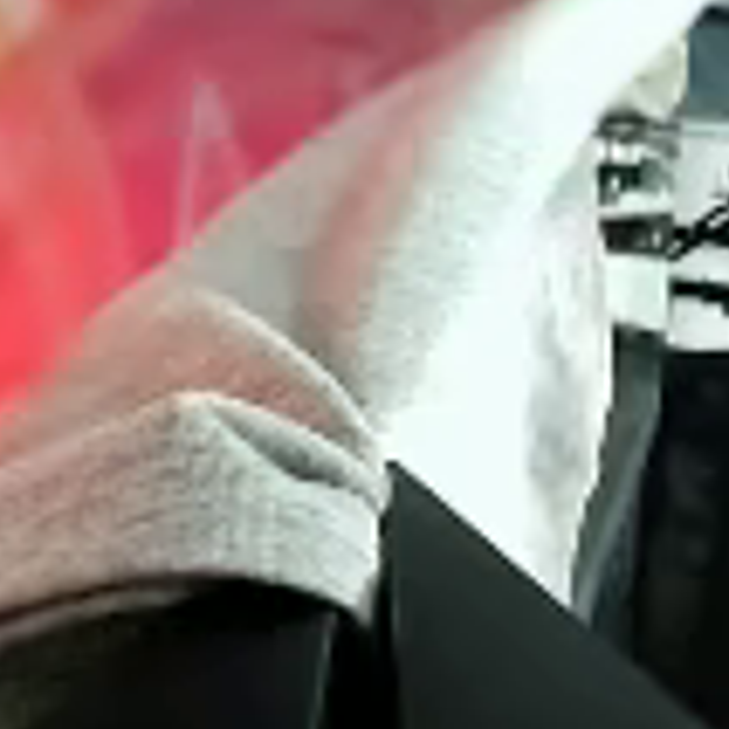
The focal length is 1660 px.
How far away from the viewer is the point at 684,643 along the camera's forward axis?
73.29 inches

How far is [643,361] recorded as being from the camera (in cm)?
122.3

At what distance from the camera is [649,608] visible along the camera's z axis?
6.169 feet

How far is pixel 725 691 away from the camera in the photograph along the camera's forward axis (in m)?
1.836

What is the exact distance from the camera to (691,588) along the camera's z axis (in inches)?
73.29
